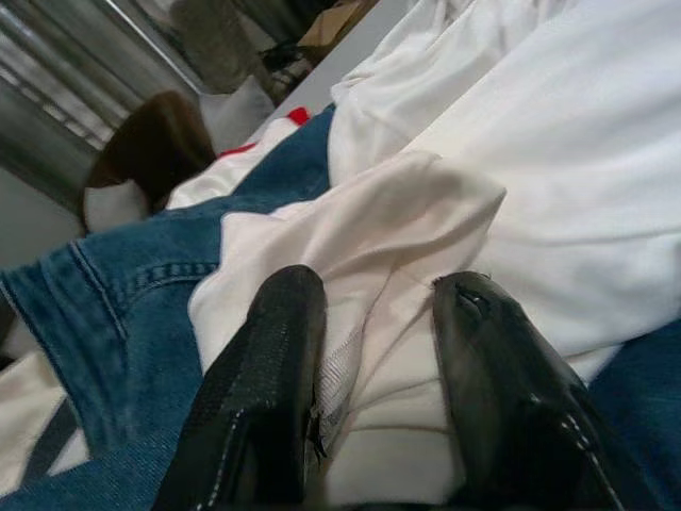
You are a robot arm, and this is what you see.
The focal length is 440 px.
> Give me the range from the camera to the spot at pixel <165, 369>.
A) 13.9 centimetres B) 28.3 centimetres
A) 13.9 centimetres
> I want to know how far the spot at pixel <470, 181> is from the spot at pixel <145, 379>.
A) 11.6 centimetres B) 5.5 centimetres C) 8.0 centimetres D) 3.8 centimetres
A) 11.6 centimetres
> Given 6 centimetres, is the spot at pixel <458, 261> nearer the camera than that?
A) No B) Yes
A) No
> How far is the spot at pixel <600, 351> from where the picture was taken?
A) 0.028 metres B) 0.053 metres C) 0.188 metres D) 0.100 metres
D) 0.100 metres
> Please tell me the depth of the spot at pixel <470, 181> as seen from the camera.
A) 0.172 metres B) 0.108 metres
B) 0.108 metres
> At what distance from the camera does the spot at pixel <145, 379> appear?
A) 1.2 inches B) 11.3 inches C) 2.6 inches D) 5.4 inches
D) 5.4 inches
